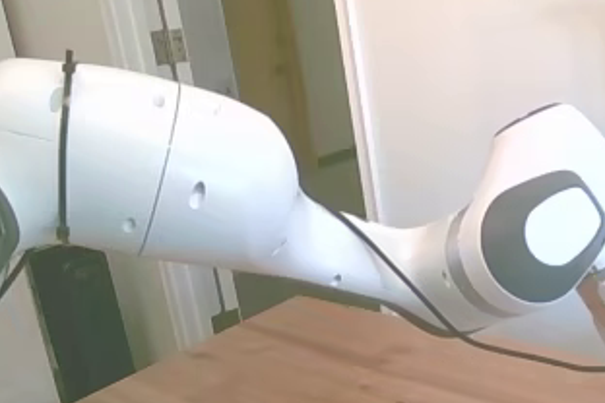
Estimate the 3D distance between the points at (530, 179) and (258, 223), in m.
0.200
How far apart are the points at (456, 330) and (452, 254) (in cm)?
9.5
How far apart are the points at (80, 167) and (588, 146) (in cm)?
36.0
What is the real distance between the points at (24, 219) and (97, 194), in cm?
3.9
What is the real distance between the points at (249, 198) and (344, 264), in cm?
15.3
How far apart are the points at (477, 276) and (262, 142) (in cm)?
17.9
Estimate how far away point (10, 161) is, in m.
0.393
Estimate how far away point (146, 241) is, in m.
0.436
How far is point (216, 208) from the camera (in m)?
0.431
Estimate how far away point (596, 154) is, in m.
0.580
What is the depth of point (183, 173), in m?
0.420
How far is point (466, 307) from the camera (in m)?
0.567
